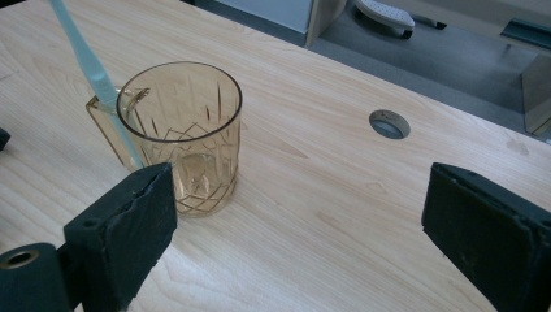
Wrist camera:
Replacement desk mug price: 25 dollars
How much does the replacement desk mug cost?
25 dollars
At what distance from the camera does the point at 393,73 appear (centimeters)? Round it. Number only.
155
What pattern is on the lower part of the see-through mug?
It has a criss-cross pattern of diagonal lines.
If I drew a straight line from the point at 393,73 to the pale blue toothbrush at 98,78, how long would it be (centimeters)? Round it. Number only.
162
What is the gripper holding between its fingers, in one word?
Nothing
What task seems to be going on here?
The robot seems to be handling a toothbrush and a clear amber cup on a desk.
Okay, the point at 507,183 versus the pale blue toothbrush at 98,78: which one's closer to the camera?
pale blue toothbrush at 98,78
